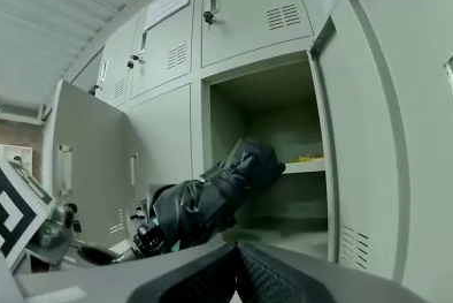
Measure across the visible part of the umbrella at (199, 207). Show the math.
Physical size ≈ 7.2 cm
Edge pixels: (184, 181), (216, 235)
Size in pixels = √((216 − 184)² + (235 − 181)²) = 63 px
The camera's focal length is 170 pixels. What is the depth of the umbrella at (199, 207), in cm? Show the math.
Distance = focal length × physical size ÷ size in pixels = 170 × 7.2 ÷ 63 = 19.4 cm
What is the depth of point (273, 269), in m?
0.071
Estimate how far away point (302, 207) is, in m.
0.644
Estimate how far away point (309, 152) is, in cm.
64.6
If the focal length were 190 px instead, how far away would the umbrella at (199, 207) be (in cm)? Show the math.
Distance = focal length × physical size ÷ size in pixels = 190 × 7.2 ÷ 63 = 21.7 cm
